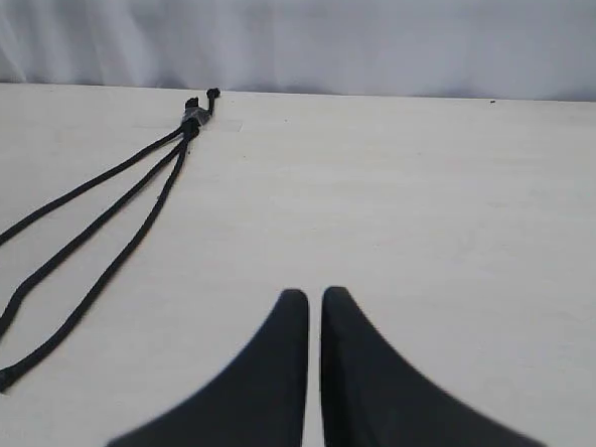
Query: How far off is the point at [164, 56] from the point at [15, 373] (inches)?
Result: 19.9 inches
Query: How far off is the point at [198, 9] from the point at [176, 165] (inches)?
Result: 9.9 inches
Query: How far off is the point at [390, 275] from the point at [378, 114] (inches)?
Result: 12.1 inches
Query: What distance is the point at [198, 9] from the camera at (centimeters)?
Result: 65.9 centimeters
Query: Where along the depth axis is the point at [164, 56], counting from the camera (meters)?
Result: 0.710 meters
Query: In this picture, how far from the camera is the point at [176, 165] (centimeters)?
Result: 54.0 centimeters
